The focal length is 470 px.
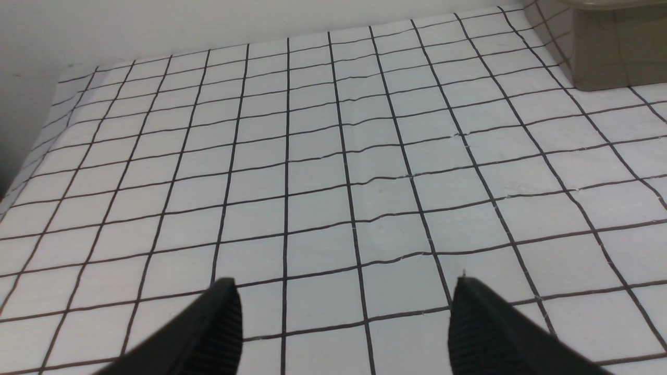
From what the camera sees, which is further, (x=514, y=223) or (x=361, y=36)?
(x=361, y=36)

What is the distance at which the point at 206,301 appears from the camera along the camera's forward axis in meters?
0.10

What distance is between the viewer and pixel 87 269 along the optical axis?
332mm

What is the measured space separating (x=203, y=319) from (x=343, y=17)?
1.681 feet

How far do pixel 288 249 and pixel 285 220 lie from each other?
29mm

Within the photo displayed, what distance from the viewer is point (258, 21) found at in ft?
1.81

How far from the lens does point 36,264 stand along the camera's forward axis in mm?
343

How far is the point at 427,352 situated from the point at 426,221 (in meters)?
0.10

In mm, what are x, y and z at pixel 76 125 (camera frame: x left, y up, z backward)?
(266, 70, -485)

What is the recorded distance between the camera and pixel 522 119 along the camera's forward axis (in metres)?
0.38

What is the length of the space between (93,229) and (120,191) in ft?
0.14

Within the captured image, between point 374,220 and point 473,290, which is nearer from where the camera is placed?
point 473,290

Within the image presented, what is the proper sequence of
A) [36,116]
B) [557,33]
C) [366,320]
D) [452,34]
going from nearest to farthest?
[366,320]
[557,33]
[452,34]
[36,116]

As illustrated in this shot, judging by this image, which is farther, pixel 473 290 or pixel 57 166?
pixel 57 166

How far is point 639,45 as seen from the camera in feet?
1.16

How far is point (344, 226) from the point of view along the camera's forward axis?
32.6 cm

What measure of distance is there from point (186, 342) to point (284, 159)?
12.38 inches

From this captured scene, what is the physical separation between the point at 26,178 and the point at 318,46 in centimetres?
32.2

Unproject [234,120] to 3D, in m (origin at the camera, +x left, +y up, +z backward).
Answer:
(0.096, 0.070, -0.449)

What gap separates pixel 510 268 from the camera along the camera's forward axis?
28.1cm

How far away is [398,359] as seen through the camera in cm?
24.9

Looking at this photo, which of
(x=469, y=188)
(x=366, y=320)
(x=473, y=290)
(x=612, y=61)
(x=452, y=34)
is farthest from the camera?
(x=452, y=34)

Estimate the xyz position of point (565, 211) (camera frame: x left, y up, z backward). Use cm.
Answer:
(-14.9, -1.1, -30.7)
